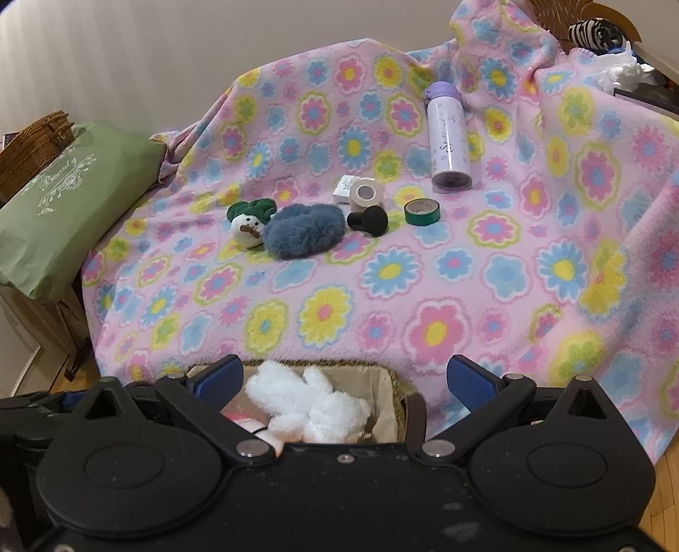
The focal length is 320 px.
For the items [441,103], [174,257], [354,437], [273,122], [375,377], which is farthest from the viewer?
[273,122]

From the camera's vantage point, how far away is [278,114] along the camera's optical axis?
52.4 cm

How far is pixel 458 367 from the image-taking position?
4.65 inches

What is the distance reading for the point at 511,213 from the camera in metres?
0.369

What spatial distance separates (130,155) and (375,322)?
0.641 m

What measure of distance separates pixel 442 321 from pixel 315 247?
0.635 feet

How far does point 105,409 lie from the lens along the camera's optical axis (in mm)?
64

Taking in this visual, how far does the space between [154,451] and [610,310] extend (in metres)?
0.257

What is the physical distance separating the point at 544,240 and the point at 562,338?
0.153 metres

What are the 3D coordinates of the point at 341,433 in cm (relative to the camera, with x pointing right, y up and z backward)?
(-0.5, -11.8, -22.4)

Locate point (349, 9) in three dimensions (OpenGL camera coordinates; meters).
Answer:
(0.002, 0.499, -0.425)

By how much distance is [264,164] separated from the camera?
1.802 ft

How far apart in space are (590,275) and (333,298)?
258 mm

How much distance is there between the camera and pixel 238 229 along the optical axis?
429mm

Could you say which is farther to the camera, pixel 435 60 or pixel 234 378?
pixel 435 60

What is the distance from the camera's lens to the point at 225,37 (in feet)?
1.563

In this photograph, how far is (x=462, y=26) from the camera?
36.1 centimetres

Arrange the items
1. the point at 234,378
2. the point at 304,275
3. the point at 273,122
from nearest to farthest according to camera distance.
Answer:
the point at 234,378 → the point at 304,275 → the point at 273,122

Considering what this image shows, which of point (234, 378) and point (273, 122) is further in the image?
point (273, 122)

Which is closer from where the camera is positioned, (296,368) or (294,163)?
(296,368)

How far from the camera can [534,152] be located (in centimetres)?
35.8

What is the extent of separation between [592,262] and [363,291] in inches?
9.15

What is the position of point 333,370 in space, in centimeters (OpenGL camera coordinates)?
(-1.3, -8.2, -28.0)
